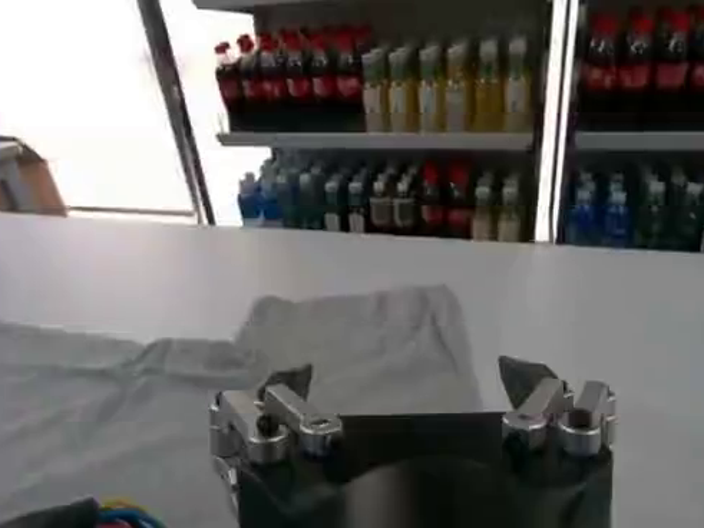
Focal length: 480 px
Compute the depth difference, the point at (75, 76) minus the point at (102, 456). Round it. 208 cm.
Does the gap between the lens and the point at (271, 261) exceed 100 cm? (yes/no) No.
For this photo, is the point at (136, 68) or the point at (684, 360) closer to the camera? The point at (684, 360).
